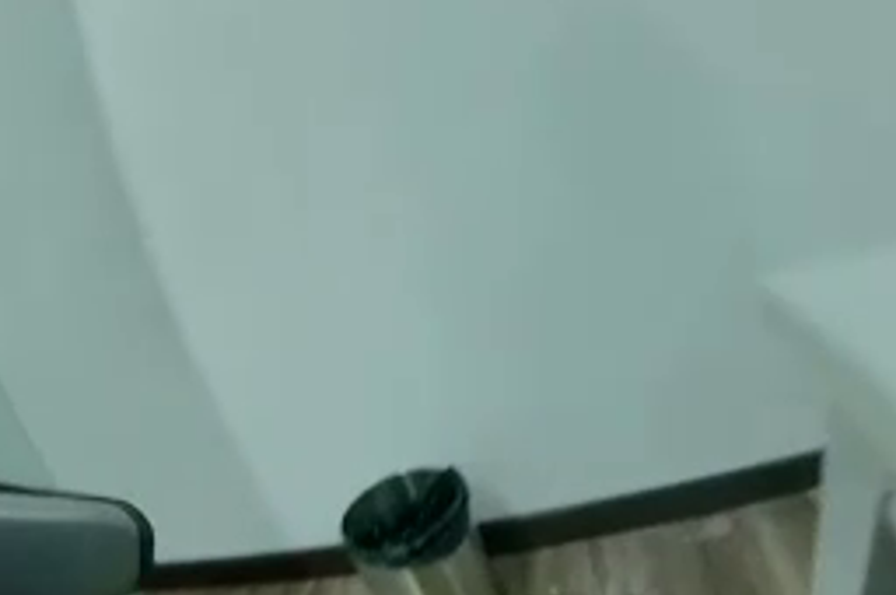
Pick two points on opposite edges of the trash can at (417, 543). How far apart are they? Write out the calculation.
Physical size ≈ 21.0 cm
Edges: (354, 562), (472, 528)
Apparent size = √((472 - 354)² + (562 - 528)²) = 123 px
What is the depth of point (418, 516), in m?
1.001
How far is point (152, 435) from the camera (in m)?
1.068
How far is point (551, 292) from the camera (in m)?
0.941
